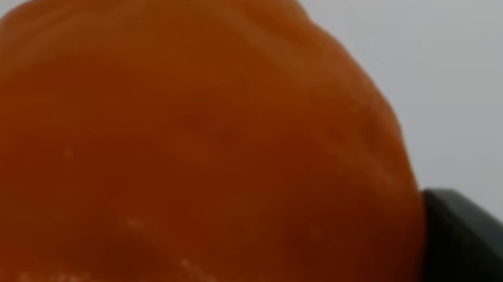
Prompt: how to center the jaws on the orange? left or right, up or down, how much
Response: 0.2 cm left, 3.0 cm up

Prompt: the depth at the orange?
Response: 8.5 cm

